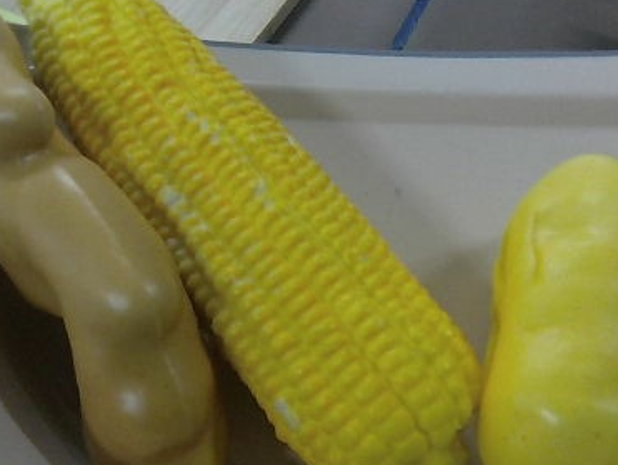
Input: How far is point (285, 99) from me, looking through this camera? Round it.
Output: 10 inches.
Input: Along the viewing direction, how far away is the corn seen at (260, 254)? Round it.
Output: 7 inches.
